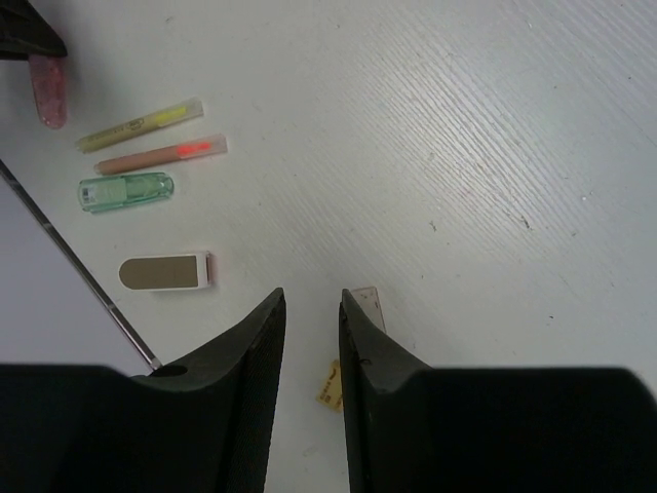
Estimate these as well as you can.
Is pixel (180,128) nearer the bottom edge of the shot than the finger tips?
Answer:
no
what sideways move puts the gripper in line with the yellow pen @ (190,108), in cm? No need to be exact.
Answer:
10 cm left
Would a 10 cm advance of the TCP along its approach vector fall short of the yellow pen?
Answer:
yes
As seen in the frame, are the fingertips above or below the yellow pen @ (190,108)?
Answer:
below
